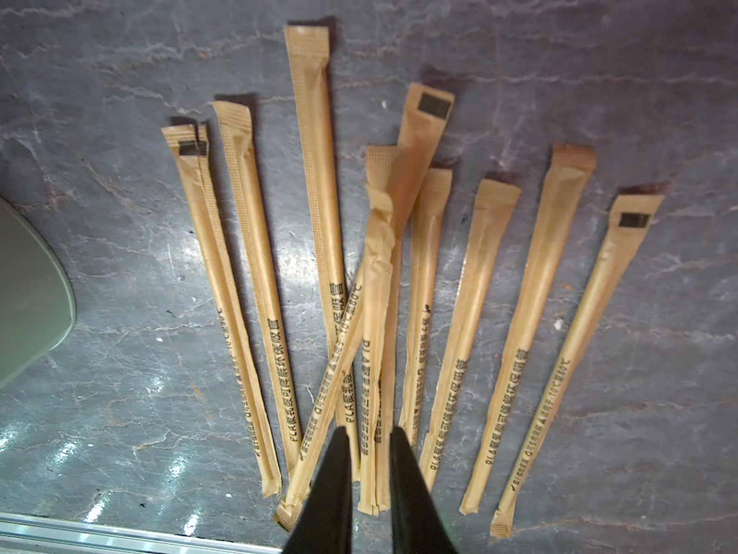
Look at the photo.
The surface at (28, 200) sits 5.3 in from the camera.
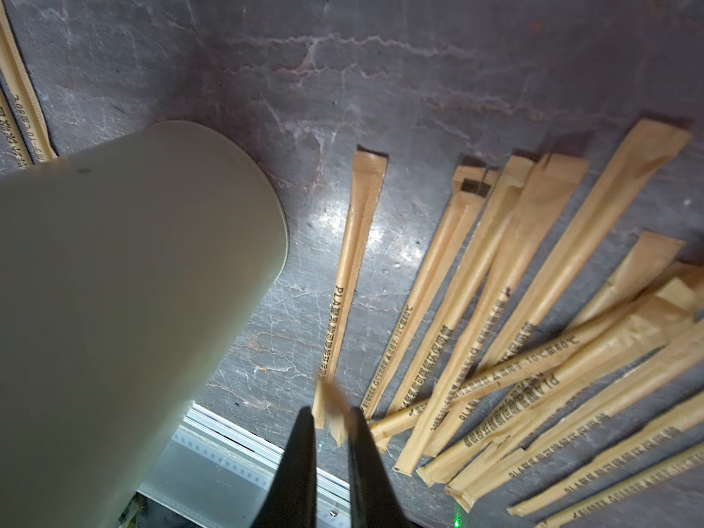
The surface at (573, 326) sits 5.9 in from the camera.
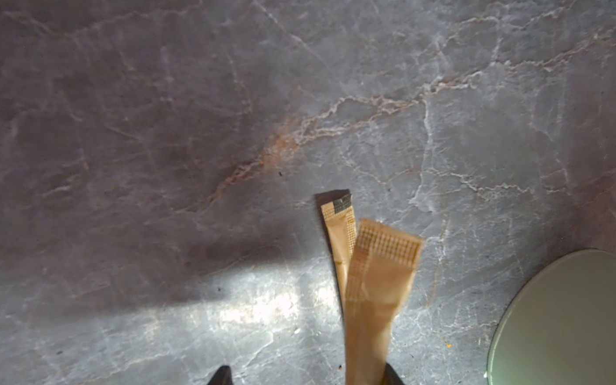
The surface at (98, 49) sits 3.6 in from the camera.
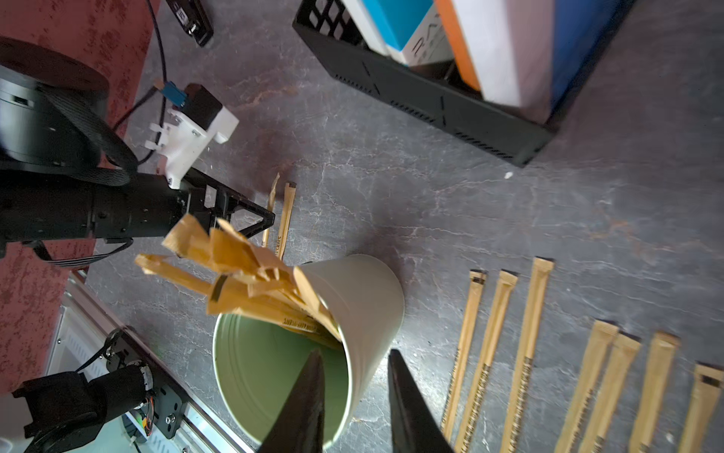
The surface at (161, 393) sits 16.1 in from the camera.
